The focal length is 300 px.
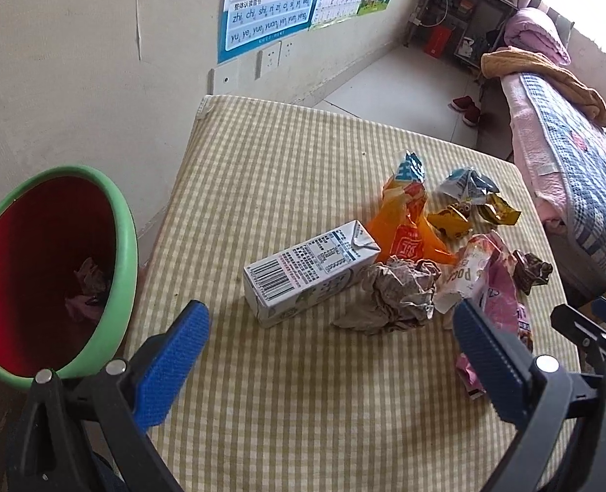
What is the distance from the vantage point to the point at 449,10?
1595 mm

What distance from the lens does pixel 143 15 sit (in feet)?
1.032

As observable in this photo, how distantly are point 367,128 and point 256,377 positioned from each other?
365 millimetres

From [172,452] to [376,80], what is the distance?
1683 mm

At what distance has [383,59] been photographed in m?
1.580

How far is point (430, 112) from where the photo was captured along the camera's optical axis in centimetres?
135.2

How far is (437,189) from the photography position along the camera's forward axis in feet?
1.236

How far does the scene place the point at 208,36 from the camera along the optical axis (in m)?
0.471

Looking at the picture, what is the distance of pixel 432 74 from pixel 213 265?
2.013m

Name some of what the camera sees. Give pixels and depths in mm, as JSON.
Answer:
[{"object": "white milk carton", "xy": [308, 272], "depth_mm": 228}, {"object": "checked table", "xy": [286, 424], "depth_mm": 214}, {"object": "crumpled paper ball", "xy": [398, 292], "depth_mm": 232}, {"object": "pink snack bag", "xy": [506, 302], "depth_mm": 247}, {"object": "orange wrapper", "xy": [406, 228], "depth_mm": 292}]

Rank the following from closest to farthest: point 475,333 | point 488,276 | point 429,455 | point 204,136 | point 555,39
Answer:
point 475,333 → point 429,455 → point 488,276 → point 204,136 → point 555,39

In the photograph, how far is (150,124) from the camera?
19.71 inches

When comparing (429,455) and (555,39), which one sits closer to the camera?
(429,455)

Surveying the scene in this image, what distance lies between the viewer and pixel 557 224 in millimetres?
402

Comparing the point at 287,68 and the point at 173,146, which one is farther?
the point at 287,68

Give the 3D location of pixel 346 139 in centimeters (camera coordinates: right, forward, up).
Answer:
(5.9, 39.4, 14.6)

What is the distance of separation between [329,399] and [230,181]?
0.244 meters

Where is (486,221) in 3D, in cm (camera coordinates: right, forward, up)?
(25.3, 36.0, 3.0)
